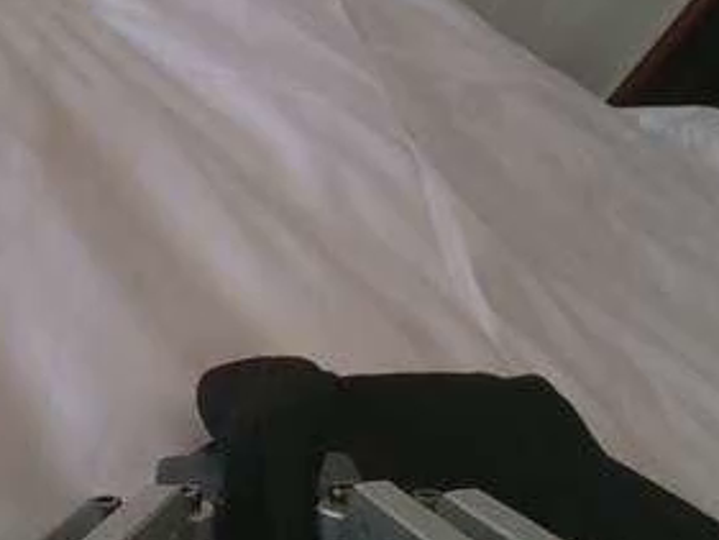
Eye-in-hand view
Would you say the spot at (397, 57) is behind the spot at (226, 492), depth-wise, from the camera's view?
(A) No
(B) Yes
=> B
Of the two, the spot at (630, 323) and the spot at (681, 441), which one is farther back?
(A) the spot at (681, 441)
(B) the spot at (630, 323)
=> B
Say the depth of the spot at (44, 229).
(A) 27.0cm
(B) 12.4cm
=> A
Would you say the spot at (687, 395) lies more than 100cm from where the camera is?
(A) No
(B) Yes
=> A
